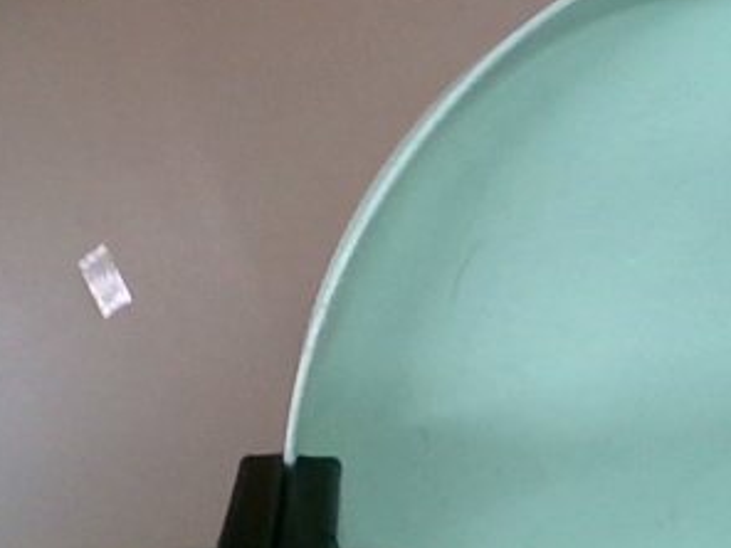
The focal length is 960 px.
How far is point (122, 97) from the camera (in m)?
0.435
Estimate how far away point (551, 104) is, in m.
0.168
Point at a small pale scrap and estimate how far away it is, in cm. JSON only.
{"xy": [104, 282], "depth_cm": 45.8}
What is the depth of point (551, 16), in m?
0.155
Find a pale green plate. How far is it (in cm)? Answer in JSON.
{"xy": [675, 327], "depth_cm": 19.3}
